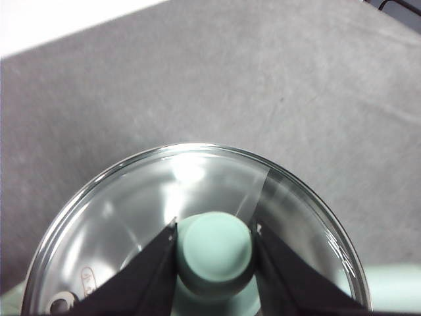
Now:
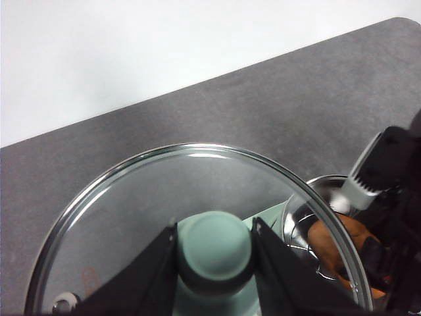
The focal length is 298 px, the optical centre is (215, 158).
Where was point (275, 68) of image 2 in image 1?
[132, 27]
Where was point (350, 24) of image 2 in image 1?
out of view
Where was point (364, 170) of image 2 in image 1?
moved
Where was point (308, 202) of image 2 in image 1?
moved
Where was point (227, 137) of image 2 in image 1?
[53, 129]
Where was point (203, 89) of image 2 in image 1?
[18, 64]
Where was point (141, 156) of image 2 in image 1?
moved
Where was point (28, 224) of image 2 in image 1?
out of view
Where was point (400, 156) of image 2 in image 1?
moved
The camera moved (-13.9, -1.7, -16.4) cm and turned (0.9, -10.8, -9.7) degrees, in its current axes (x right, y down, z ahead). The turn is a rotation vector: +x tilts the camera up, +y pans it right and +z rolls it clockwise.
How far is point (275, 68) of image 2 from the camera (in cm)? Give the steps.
Same point in image 1: (132, 27)
Lens distortion: small
With the camera's turn undone = (132, 27) rotated by (-0.9, 10.8, 9.7) degrees = (212, 29)
Shift in x = 212 − 275 = -63 px
Pixels from centre = 212 − 215 = -3 px
Depth = (focal length × move right − pixels from centre × move ahead) ÷ shift = (298 × (-13.9) − (-3) × (-16.4)) ÷ (-63) = (-4142.2 − 49.2) ÷ (-63) = -4191.4 ÷ (-63) = 66.5 cm
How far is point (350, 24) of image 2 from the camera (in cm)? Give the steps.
Same point in image 1: out of view, so can't triangulate
Estimated depth ≈ 74.3 cm
